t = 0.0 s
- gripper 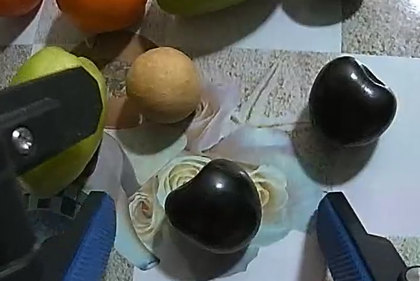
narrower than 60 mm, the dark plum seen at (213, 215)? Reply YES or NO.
YES

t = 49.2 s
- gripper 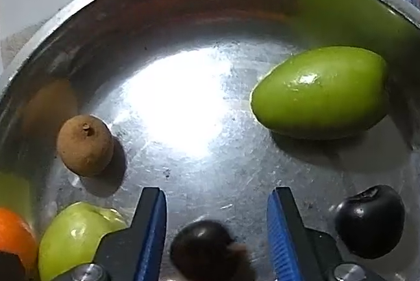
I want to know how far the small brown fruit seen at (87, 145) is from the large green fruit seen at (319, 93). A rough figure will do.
98 mm

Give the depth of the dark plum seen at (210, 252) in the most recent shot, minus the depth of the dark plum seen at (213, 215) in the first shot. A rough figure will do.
29 mm

